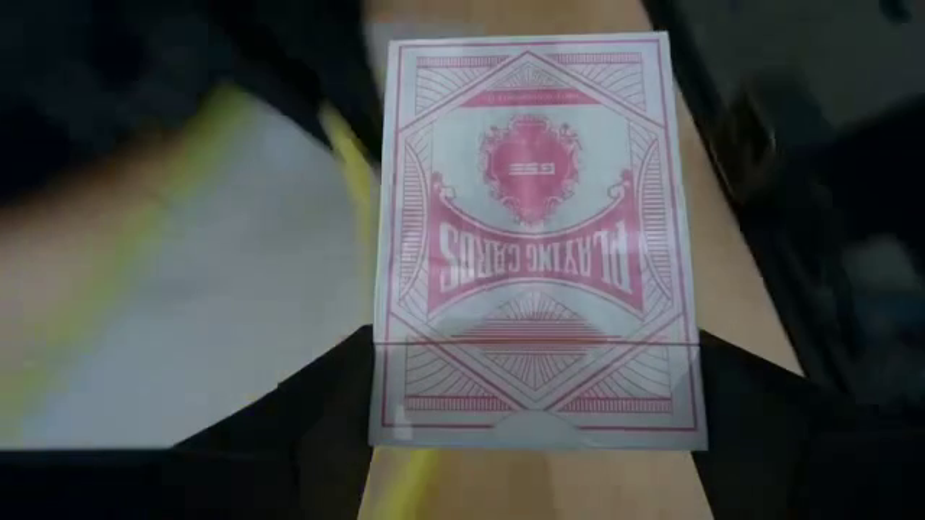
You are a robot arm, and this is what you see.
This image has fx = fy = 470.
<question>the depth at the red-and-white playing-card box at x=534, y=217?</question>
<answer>roughly 10.5 centimeters</answer>
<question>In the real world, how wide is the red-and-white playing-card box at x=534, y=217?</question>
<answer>roughly 6.8 centimeters</answer>
